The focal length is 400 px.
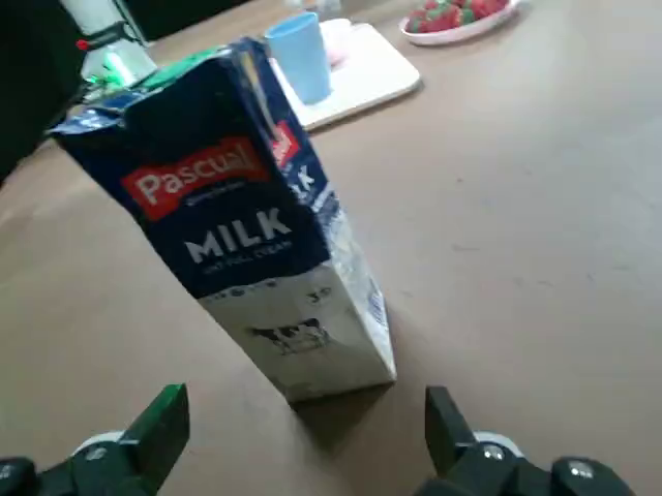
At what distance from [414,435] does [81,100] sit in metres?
1.300

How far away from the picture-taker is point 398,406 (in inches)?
9.17

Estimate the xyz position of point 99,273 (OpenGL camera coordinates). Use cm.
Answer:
(-26.3, -2.7, -45.1)

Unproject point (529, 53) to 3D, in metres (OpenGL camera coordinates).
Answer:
(0.247, 0.247, -0.499)

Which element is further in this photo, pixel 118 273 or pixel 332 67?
pixel 332 67

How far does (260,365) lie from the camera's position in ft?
0.727

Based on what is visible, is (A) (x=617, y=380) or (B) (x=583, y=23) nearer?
(A) (x=617, y=380)

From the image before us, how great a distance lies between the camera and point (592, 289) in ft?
0.807

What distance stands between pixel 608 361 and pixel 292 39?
0.506m

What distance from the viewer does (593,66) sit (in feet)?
1.404

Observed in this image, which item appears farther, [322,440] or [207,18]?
[207,18]

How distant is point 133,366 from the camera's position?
32.7 centimetres

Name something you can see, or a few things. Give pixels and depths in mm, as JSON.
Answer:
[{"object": "carton", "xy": [248, 258], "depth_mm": 172}]

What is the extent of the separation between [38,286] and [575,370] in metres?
0.546

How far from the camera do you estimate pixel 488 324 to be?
252mm

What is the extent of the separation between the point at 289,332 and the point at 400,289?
0.117 metres

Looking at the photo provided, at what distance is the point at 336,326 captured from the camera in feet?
0.667

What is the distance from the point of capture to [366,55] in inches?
26.26
